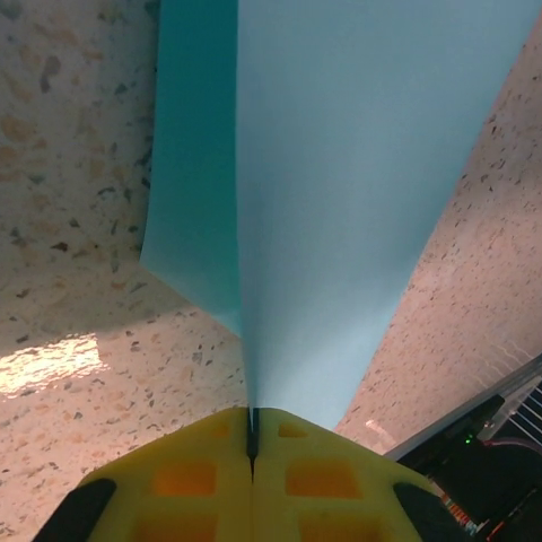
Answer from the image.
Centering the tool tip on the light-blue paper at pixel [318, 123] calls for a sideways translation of 14mm right.
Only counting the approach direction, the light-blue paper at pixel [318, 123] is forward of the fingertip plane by 32mm.
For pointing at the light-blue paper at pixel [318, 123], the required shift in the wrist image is up.
